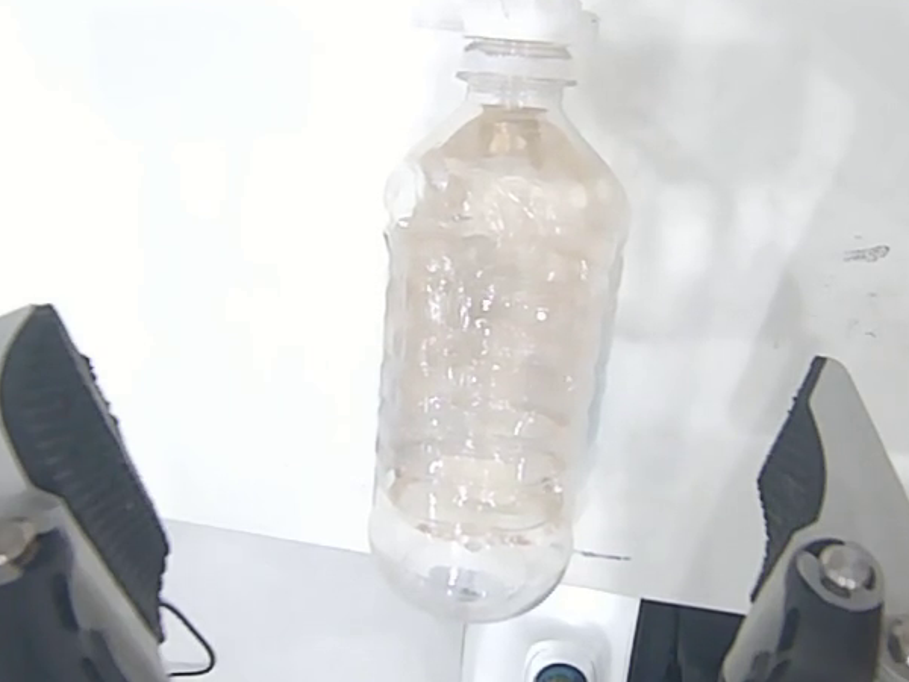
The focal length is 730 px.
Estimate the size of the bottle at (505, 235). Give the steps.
Physical span ≈ 17.3 cm
Edges: (486, 618), (517, 8)
Span in the image = √((517 − 486)² + (618 − 8)²) = 611 px
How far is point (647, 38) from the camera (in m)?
0.212
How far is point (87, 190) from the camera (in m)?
0.257
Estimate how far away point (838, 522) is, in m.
0.094
